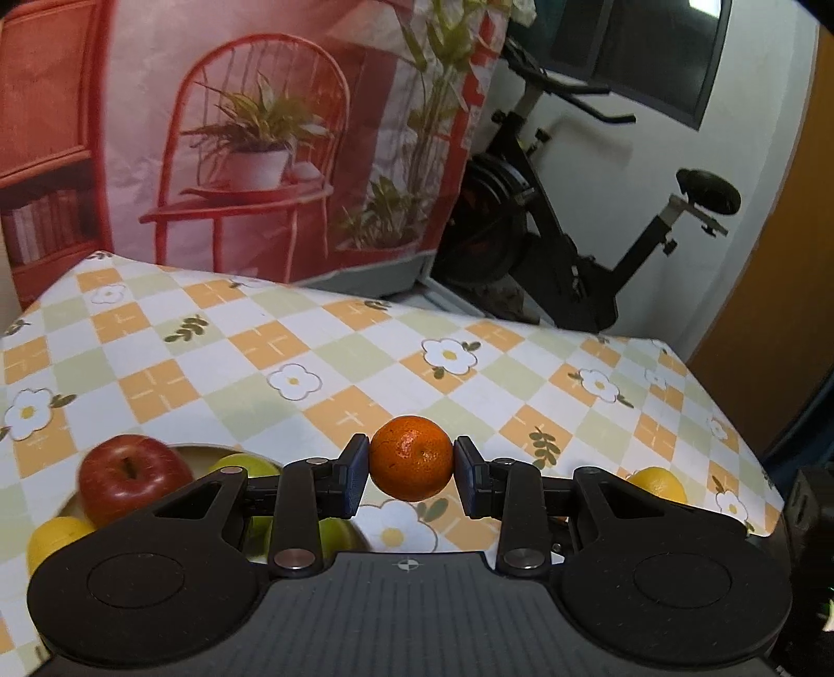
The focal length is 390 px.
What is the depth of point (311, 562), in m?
0.061
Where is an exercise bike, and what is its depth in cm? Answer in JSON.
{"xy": [488, 243], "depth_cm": 130.6}
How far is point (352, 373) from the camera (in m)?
0.334
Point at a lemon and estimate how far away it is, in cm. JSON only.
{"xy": [655, 480], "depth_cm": 23.4}
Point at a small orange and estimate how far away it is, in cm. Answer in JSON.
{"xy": [412, 461], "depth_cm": 14.1}
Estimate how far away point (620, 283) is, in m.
1.043
